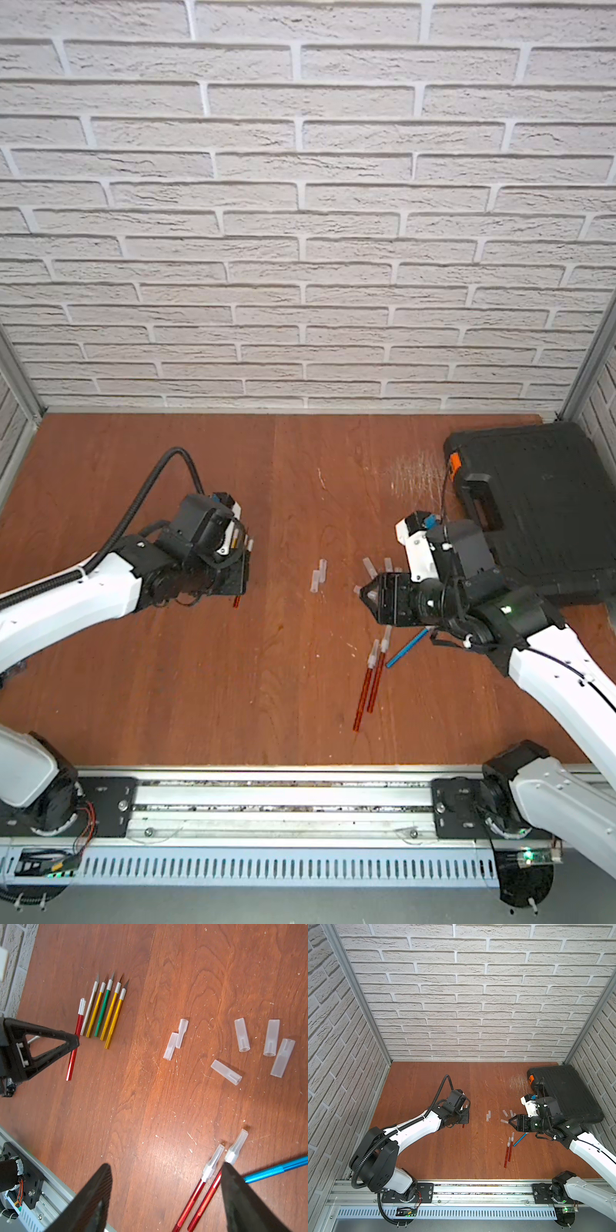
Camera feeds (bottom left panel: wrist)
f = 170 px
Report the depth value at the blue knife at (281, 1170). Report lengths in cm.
Looks like 17.6 cm.
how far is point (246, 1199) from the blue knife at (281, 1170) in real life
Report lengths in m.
It comes to 0.154 m.
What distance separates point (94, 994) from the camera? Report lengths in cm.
The depth is 38.3 cm.
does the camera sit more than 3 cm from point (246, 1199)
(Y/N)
Y
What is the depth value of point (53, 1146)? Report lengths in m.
Somewhere near 0.401 m.
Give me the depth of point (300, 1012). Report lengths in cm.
18.6 cm from the camera.
